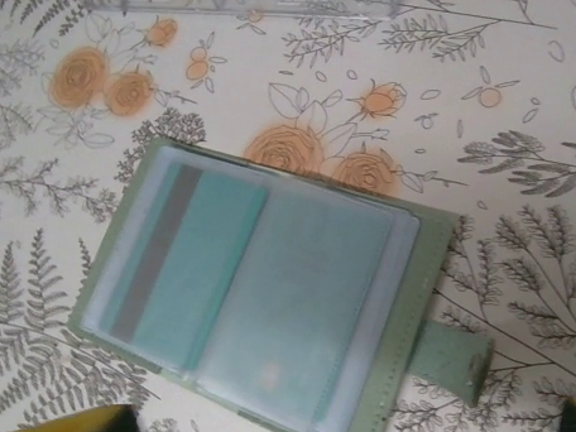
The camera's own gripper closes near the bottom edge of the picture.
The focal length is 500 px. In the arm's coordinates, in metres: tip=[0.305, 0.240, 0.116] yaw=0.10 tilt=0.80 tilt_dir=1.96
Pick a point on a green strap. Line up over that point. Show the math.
Green strap: at (451, 358)
Where the gripper would land: (423, 411)
Gap right in the picture ≈ 0.012 m
Gap up in the picture ≈ 0.019 m
Picture right, in the arm's axes = (cos(yaw), sin(yaw)) = (cos(0.10), sin(0.10)) = (0.995, 0.100)
Picture up, in the arm's axes = (-sin(yaw), cos(yaw)) = (-0.100, 0.995)
Move = gap right * picture right + gap up * picture up = 0.012 * (0.995, 0.100) + 0.019 * (-0.100, 0.995) = (0.010, 0.020) m
New position = tip + move = (0.305, 0.240) + (0.010, 0.020) = (0.315, 0.260) m
Length of the move = sqrt(0.010^2 + 0.020^2) = 0.022 m
Lined up to begin with (within 0.02 m)? 0.022 >= 0.02, so no
